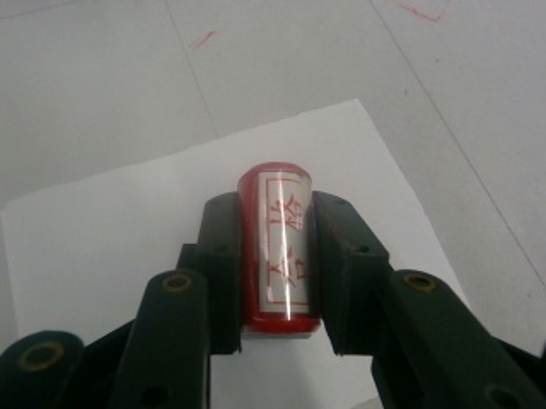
The spot at pixel column 502, row 292 and the spot at pixel column 220, row 379 differ in depth, and the closer of them is the spot at pixel column 220, row 379.
Measured from the camera, the spot at pixel column 466, row 212 is 5.8 in away.
The scene depth at the spot at pixel column 255, row 130 is 5.8 in.
